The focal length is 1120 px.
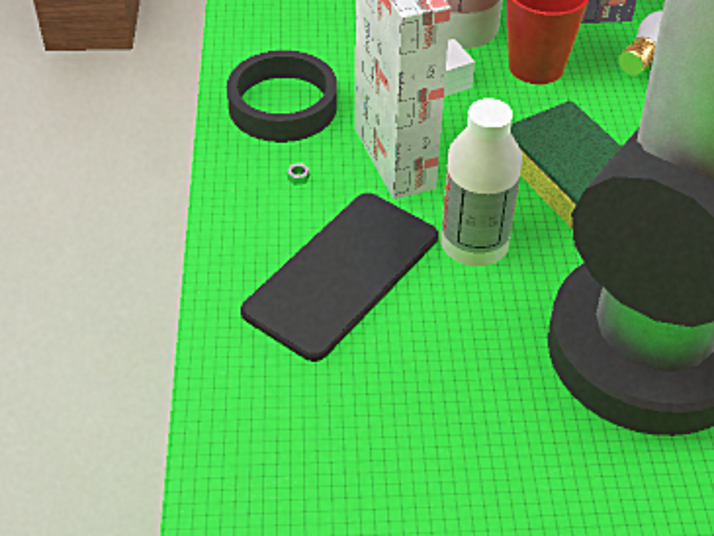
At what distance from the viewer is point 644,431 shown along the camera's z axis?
2.438ft

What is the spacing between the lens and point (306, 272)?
829 millimetres

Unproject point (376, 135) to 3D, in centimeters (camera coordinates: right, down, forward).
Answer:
(1.6, -10.5, 88.9)

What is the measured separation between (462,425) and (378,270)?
0.14 meters

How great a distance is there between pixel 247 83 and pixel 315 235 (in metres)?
0.19

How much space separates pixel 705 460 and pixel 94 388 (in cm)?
103.4

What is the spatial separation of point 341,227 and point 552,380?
0.655ft

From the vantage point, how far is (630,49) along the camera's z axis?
969 mm

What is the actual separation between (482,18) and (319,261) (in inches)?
12.04

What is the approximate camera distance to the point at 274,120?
36.08 inches

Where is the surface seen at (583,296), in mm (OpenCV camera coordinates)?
(158, 20, 781)

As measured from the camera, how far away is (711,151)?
59.8cm

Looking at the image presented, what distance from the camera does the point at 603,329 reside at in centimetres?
75.4

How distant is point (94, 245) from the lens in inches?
69.27

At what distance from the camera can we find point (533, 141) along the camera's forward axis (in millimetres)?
889

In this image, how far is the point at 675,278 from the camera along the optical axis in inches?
25.45

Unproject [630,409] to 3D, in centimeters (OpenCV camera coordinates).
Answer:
(17.7, 9.2, 73.1)
